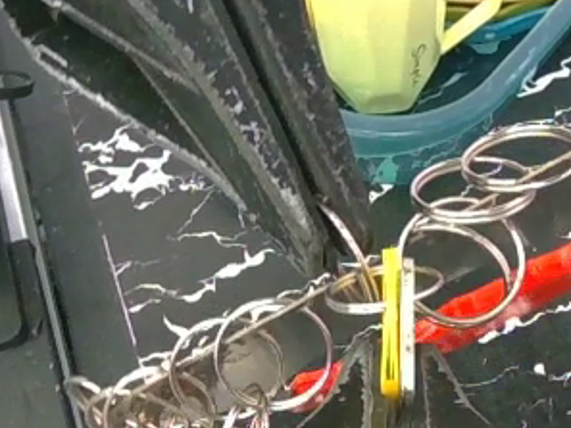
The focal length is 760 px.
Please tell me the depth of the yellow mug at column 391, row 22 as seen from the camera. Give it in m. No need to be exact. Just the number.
0.42
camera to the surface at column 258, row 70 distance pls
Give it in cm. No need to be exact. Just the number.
12
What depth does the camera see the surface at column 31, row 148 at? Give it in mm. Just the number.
536
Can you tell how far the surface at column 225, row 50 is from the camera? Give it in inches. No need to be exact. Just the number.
5
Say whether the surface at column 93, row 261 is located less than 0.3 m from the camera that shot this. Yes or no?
no
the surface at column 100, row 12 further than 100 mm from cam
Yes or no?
yes
